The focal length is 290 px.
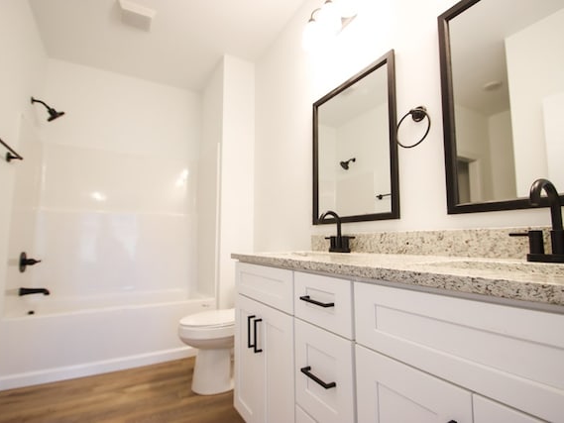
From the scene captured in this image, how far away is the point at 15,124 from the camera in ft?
6.49

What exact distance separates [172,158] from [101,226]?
3.13 feet

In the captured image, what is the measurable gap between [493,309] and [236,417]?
59.8 inches

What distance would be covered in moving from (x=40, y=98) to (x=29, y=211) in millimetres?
1011

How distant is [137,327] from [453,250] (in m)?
2.27

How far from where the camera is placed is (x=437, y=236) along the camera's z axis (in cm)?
106

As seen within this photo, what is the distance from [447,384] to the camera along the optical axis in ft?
1.70

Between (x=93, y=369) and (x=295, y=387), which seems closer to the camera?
(x=295, y=387)

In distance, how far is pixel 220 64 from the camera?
2714 mm

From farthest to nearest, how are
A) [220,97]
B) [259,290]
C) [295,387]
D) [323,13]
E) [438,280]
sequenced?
[220,97]
[323,13]
[259,290]
[295,387]
[438,280]

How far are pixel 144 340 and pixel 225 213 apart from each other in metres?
1.16

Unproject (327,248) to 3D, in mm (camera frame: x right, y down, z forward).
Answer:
(265, 211, 1637)

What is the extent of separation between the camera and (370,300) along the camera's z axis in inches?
27.5

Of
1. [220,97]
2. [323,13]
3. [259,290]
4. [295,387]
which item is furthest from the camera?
[220,97]

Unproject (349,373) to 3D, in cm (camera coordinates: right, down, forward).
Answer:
(18, 42, 74)

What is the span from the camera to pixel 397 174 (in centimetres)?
127

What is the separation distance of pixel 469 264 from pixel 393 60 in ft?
3.19

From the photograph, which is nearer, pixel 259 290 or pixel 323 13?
pixel 259 290

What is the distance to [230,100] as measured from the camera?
261cm

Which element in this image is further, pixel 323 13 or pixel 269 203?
pixel 269 203

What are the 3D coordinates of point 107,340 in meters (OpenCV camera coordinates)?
(-1.29, 0.95, 2.18)

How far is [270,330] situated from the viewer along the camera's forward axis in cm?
117

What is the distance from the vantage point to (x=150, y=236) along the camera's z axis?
9.50 ft
